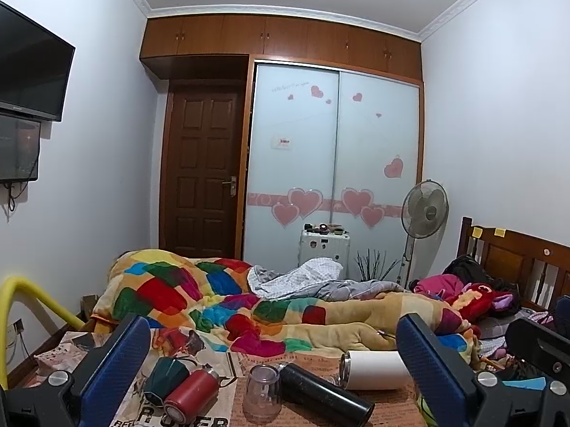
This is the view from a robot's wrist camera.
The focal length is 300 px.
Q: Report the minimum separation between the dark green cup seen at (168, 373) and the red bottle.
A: about 10 millimetres
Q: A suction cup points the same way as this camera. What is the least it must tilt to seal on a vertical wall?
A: about 7°
